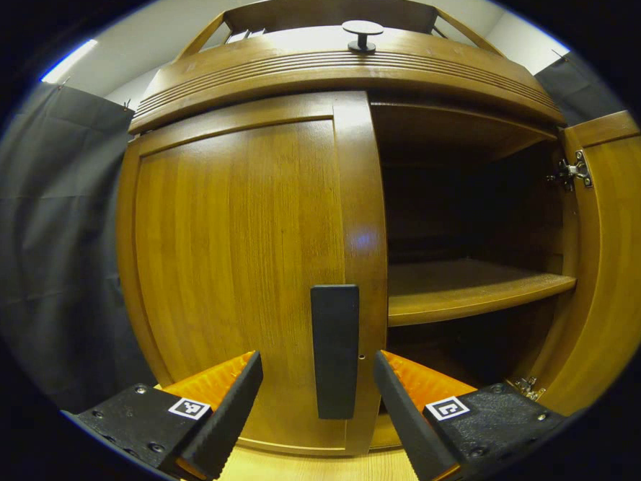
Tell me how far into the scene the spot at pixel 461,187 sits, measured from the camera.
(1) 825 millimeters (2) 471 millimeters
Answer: 2
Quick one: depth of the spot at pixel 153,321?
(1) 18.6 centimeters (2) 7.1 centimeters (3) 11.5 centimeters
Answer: 1
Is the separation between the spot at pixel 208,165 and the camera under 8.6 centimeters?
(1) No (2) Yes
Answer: 1
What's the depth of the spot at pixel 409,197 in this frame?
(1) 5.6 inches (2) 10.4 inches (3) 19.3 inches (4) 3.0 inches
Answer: 3
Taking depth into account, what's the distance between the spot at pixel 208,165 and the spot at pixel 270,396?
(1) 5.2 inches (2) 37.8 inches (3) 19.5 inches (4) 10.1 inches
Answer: 4
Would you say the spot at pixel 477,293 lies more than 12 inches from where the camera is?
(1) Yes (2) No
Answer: 2
